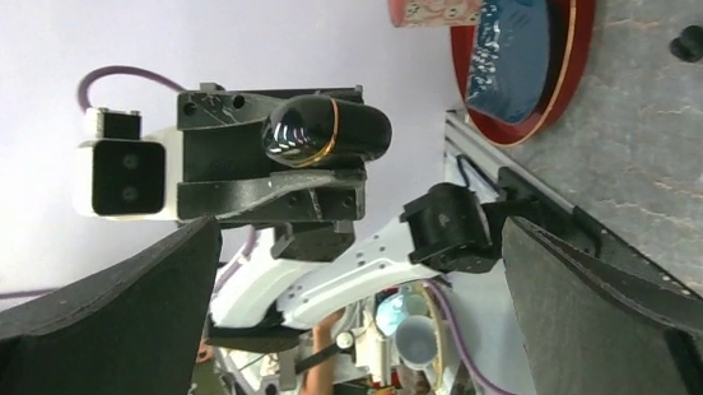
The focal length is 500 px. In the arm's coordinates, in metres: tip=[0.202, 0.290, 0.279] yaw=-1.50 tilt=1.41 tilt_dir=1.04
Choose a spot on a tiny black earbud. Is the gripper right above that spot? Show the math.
Tiny black earbud: pixel (692, 43)
Spot straight below the gripper: right of the picture
Error right in the picture ≈ -0.156 m
Error up in the picture ≈ 0.040 m
Picture right, in the arm's axes = (cos(yaw), sin(yaw)) = (cos(-1.50), sin(-1.50)) = (0.071, -0.997)
Picture up, in the arm's axes = (-sin(yaw), cos(yaw)) = (0.997, 0.071)
Move = error right * picture right + error up * picture up = -0.156 * (0.071, -0.997) + 0.040 * (0.997, 0.071) = (0.029, 0.158) m
Target = tip + move = (0.202, 0.290) + (0.029, 0.158) = (0.231, 0.448) m
Length of the move = sqrt(0.029^2 + 0.158^2) = 0.161 m
Lined up (within 0.02 m)? 0.161 >= 0.02, so no
